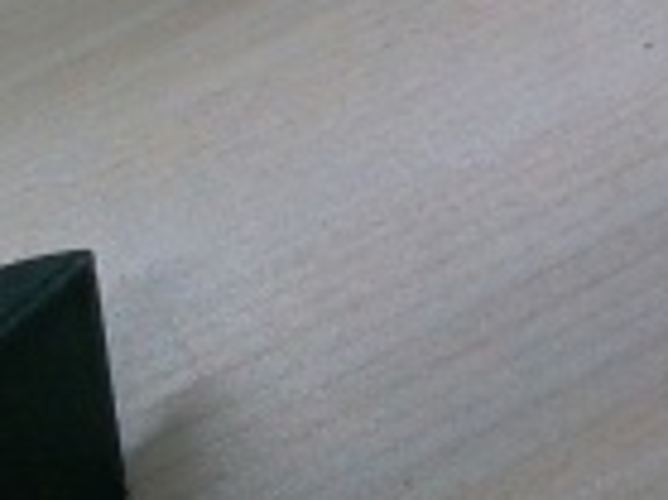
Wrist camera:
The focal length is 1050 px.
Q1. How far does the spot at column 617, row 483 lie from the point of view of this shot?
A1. 11.8 cm

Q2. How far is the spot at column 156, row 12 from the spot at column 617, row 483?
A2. 9.5 cm

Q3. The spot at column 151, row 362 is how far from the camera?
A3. 13.4 cm

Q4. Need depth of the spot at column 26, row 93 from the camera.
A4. 15.7 cm

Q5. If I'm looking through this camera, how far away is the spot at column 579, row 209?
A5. 13.3 cm

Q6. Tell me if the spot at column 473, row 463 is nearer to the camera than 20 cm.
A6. yes

